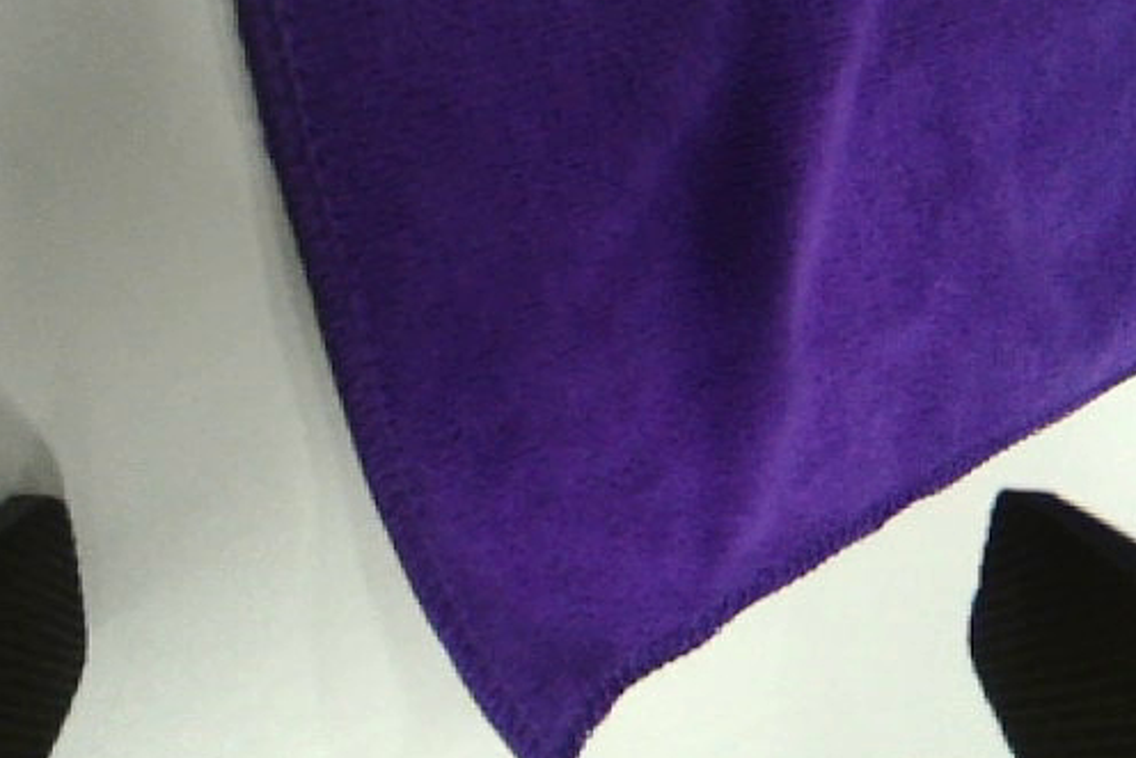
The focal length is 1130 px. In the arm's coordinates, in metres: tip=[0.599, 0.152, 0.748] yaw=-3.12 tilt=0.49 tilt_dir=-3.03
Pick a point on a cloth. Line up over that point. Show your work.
Cloth: pixel (752, 145)
Spot straight below the gripper: (422, 467)
Error right in the image ~ 0.050 m
Error up in the image ~ 0.037 m
Image right, in the arm's axes = (cos(yaw), sin(yaw)) = (cos(-3.12), sin(-3.12)) = (-1.000, -0.022)
Image up, in the arm's axes = (-sin(yaw), cos(yaw)) = (0.022, -1.000)
Move = error right * image right + error up * image up = 0.050 * (-1.000, -0.022) + 0.037 * (0.022, -1.000) = (-0.049, -0.038) m
Goal = tip + move = (0.599, 0.152) + (-0.049, -0.038) = (0.550, 0.114) m
Length of the move = sqrt((-0.049)**2 + (-0.038)**2) = 0.062 m
Lined up to begin with (within 0.02 m)? 0.062 >= 0.02, so no
